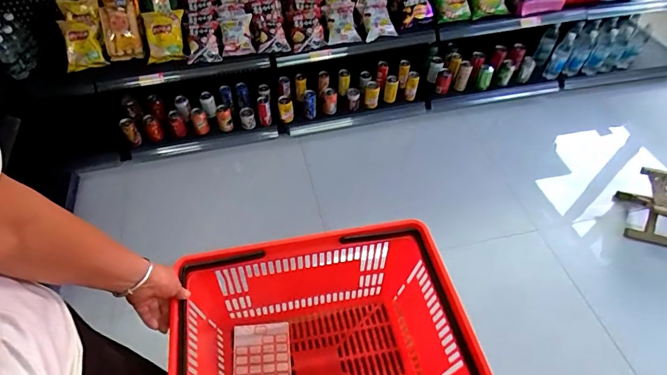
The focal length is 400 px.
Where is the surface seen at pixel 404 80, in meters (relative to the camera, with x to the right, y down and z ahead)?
(0.300, -0.464, 1.738)

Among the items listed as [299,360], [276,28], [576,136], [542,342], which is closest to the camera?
[299,360]

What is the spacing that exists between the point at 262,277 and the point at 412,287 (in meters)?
0.30

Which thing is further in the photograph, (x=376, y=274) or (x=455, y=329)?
(x=376, y=274)

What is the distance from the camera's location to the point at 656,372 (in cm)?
175.8

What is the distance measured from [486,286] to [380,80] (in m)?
0.90

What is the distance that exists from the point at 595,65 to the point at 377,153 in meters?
1.04

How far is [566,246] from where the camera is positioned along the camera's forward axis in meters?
1.76

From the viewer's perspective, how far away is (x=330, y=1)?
155.7 cm

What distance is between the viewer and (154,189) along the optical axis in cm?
181.8

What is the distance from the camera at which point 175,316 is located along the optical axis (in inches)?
25.36

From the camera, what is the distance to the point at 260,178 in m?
1.84

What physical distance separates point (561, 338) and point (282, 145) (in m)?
1.23

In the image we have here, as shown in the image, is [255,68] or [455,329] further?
[255,68]

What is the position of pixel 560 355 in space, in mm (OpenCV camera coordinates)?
(683, 509, 1298)

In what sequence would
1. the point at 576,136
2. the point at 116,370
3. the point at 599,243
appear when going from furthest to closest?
1. the point at 576,136
2. the point at 599,243
3. the point at 116,370

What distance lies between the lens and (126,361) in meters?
0.65

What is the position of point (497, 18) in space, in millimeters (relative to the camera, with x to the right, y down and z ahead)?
(633, -659, 1585)

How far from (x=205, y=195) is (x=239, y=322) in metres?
1.11

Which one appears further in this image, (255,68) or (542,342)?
(255,68)

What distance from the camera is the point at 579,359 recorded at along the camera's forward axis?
128.0 centimetres

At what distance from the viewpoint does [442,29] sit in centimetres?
154.5

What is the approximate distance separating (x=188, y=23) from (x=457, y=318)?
138.8 cm
